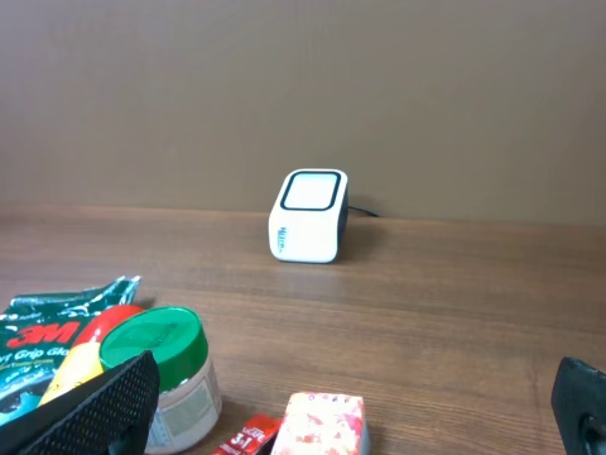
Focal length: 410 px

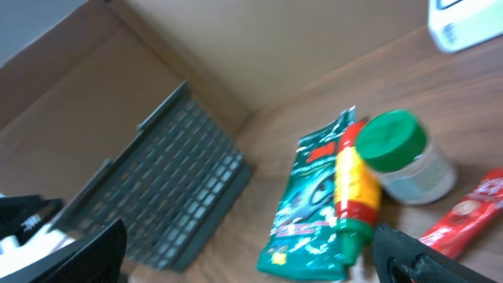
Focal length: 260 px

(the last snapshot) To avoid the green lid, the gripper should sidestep left.
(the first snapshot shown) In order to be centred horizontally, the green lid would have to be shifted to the right.
